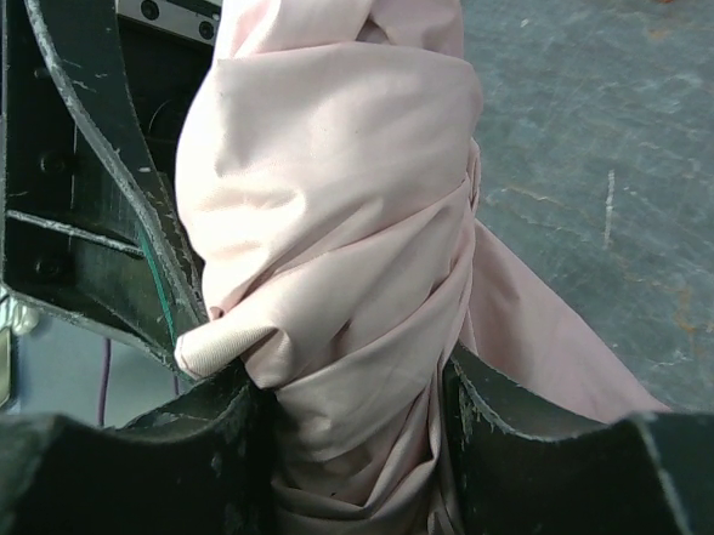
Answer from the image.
Taking the point at (54, 460) as the closer one, how much farther is the point at (273, 283)? Roughly is fine.
5 cm
What's the range from the camera to the point at (406, 123)? Roughly is fine.
8 cm
Depth ordering question: the point at (537, 260) in front of the point at (441, 35) relative to the camera?
no
Say the depth of the point at (532, 30). Roughly is fine.
47 cm
